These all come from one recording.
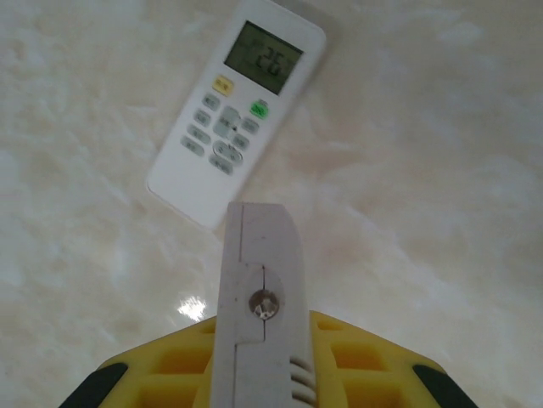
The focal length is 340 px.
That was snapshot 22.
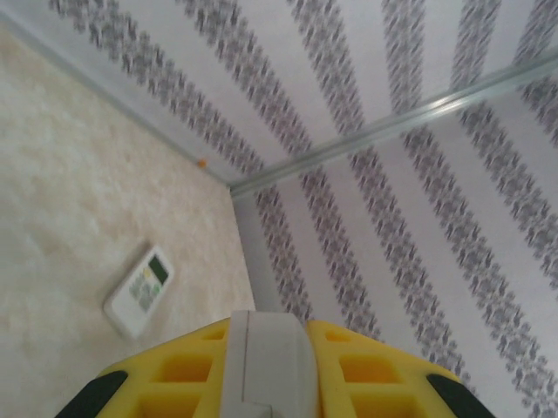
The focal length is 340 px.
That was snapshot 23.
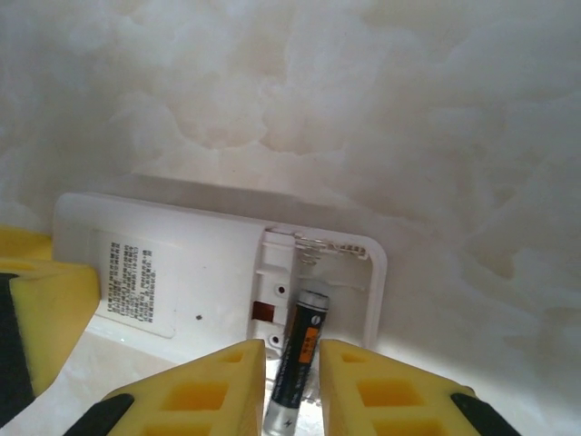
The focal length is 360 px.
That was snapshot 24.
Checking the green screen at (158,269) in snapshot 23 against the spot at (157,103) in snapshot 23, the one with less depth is the green screen at (158,269) in snapshot 23.
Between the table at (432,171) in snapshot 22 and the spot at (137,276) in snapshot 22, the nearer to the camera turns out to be the table at (432,171) in snapshot 22.
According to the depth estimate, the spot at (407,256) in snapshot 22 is 19.1 cm from the camera.
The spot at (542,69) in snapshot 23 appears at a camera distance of 74.6 cm.
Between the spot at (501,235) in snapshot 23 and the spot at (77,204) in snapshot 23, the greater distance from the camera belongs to the spot at (501,235) in snapshot 23.
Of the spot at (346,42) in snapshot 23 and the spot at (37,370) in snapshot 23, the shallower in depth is the spot at (37,370) in snapshot 23.
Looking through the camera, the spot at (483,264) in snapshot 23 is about 69.9 cm away.
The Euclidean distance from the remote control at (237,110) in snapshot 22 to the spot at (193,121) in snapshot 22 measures 2.8 cm.
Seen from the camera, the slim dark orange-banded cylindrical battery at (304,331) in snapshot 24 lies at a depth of 10.5 cm.
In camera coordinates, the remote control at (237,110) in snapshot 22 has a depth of 19.0 cm.
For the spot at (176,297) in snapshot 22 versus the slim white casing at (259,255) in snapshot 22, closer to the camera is the slim white casing at (259,255) in snapshot 22.
